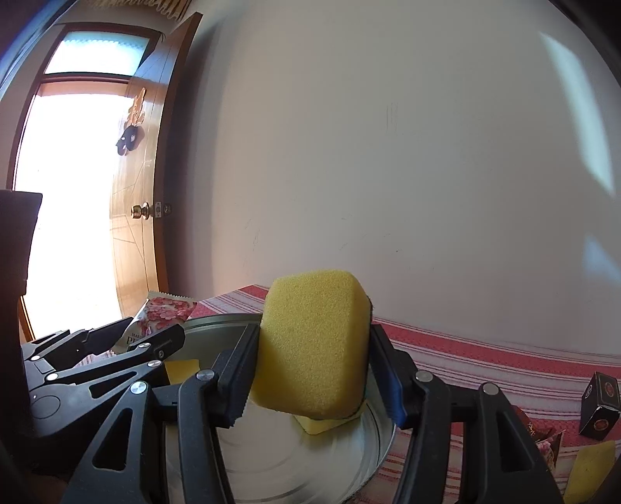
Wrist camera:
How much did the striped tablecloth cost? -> I can't tell from the photo.
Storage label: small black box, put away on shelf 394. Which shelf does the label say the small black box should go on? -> Shelf 394.
Which one is closer to the lens, the tabletop @ [485, 361] or the spot at [420, 212], in this image? Answer in a sentence. -> Pretty sure it's the tabletop @ [485, 361].
From the camera's viewpoint, is the spot at [410, 281] closer in than the yellow scrub sponge @ [314, 341]? Reply YES or NO. -> NO.
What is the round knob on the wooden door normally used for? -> It is used for opening and closing the door.
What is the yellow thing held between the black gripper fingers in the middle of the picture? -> It is a yellow sponge.
